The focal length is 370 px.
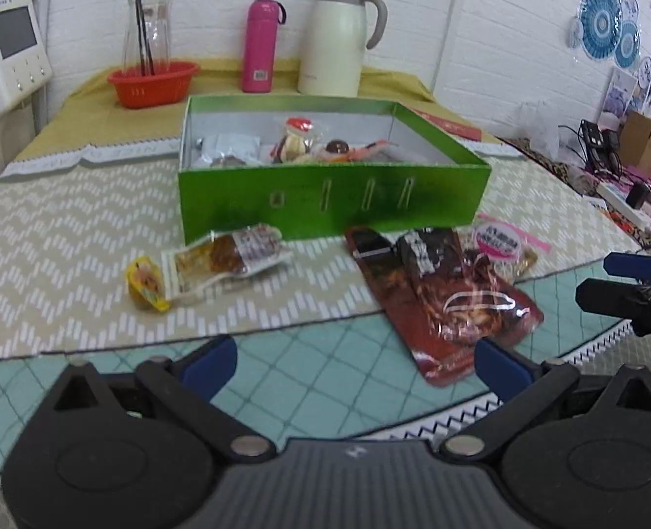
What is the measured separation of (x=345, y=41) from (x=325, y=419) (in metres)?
0.688

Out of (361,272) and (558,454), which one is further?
(361,272)

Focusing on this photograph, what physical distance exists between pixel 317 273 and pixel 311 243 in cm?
3.6

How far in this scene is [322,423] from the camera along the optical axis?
183 millimetres

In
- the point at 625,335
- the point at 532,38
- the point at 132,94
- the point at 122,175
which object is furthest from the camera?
the point at 532,38

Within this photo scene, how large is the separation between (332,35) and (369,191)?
0.513m

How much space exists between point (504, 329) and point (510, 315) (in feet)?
0.045

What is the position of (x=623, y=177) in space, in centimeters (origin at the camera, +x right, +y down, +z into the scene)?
(102.3, -29.5, 92.9)

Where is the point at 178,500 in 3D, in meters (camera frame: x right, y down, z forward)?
(-0.023, 0.036, 0.044)

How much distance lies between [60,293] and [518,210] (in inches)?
19.06

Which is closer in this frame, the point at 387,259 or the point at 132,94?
the point at 387,259

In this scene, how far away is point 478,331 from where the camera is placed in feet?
0.758

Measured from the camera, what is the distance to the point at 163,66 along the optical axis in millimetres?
563

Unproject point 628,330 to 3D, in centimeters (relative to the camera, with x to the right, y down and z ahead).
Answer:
(28.5, 6.7, 25.7)

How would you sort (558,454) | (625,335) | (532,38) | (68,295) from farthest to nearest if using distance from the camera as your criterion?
(532,38) → (625,335) → (68,295) → (558,454)

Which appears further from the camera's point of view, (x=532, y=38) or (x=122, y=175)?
(x=532, y=38)

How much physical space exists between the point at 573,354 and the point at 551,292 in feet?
0.244

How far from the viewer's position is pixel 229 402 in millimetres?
186

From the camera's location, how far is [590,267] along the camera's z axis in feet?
1.077

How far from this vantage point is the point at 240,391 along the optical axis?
192mm

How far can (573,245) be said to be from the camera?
0.364 m

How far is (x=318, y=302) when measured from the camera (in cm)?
25.4

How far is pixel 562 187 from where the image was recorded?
0.507m
